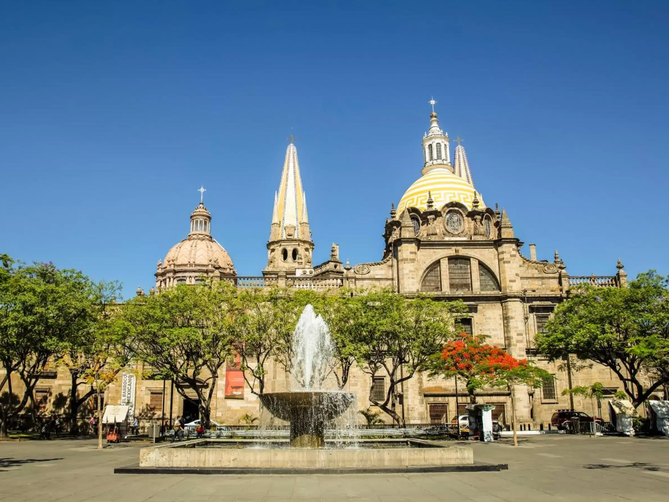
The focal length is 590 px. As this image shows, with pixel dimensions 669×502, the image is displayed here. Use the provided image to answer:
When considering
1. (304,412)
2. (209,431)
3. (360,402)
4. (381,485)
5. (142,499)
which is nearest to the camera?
(142,499)

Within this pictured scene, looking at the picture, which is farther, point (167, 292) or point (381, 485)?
point (167, 292)

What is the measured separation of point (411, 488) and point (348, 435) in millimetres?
13338

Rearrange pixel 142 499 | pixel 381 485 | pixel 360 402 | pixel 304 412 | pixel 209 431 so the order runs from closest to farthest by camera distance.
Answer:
pixel 142 499 < pixel 381 485 < pixel 304 412 < pixel 209 431 < pixel 360 402

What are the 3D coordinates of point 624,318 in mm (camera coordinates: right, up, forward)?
(17063, -3988, 35345)

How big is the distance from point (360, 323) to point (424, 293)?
9.22 metres

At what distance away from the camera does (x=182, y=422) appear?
38709 millimetres

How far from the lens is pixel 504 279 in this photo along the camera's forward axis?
44875mm

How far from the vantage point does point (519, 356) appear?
42.8 metres

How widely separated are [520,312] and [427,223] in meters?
9.72

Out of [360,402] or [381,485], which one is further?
[360,402]

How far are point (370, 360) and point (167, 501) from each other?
24823 mm

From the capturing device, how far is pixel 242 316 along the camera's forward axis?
3348 centimetres

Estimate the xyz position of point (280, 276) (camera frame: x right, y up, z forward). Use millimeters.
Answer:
(-4010, -1918, 43538)

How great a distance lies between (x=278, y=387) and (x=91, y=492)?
1164 inches

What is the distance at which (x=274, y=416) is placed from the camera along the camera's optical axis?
61.5ft

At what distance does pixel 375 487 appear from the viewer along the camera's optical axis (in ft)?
41.1

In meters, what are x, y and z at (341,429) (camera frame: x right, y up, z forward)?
(0.36, -8.94, 29.44)

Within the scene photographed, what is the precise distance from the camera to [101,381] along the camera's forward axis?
29556 mm

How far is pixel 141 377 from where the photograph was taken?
117ft

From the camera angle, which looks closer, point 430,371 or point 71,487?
point 71,487

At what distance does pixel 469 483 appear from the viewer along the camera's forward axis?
1332 centimetres

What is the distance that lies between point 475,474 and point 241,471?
5854mm
